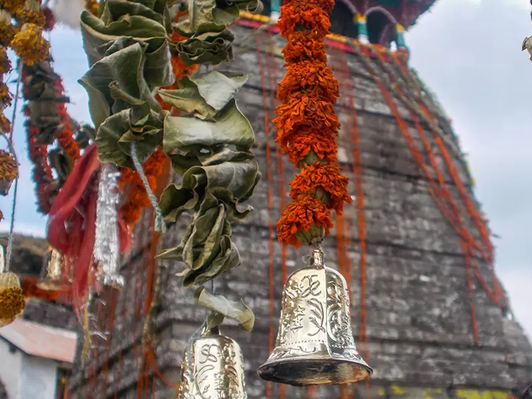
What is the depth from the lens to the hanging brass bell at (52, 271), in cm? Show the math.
Edges: (56, 249), (44, 290)
True span parallel to the image plane ≈ 24.0 cm
Apparent span = sqrt((56 - 44)^2 + (290 - 249)^2) = 43 px
Focal length ≈ 810 px
Distance = focal length * true span / apparent span = 810 * 24.0 / 43 = 452.1 cm
